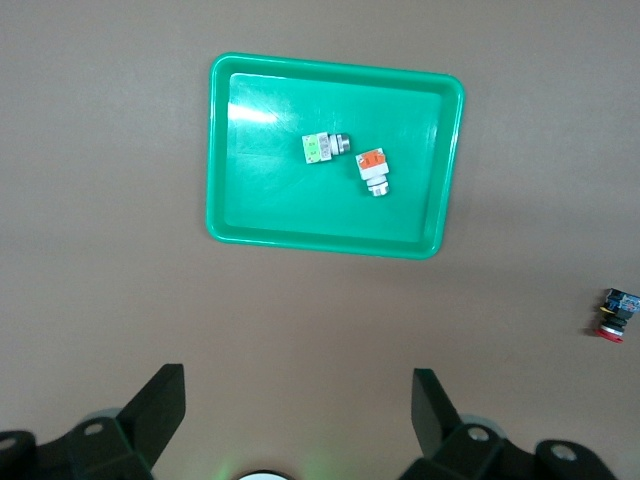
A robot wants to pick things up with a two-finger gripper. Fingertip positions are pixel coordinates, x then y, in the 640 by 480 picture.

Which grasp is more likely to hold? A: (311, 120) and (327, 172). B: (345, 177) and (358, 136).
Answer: A

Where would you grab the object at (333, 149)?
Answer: [[322, 125], [330, 166]]

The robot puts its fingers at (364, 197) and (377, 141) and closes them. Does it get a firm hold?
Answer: Yes

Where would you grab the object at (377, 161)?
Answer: [[352, 177], [392, 167]]

